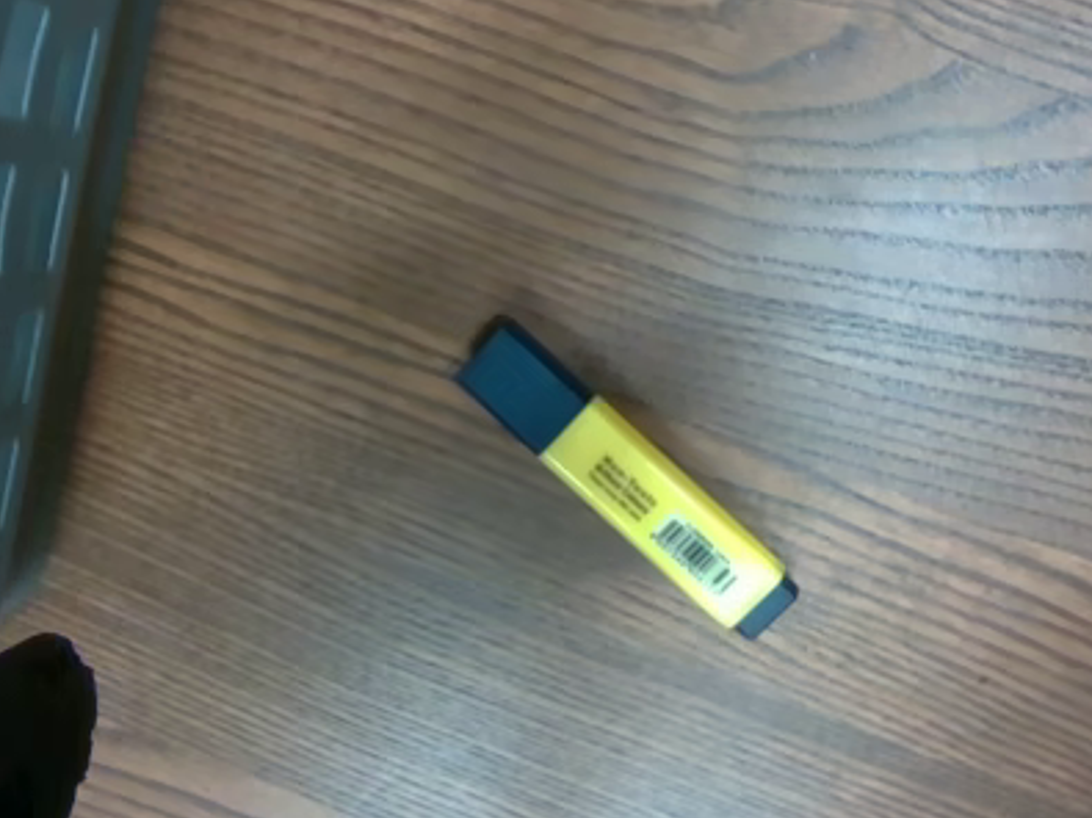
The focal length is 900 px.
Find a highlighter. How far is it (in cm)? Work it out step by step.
Pixel: (623, 476)
Edge pixels: (477, 342), (776, 617)
Apparent size = sqrt((776 - 477)^2 + (617 - 342)^2) = 406 px
Physical size ≈ 11.6 cm
Distance = focal length * physical size / apparent size = 900 * 11.6 / 406 = 25.7 cm
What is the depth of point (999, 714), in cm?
26.8
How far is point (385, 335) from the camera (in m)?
0.270
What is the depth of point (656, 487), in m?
0.252
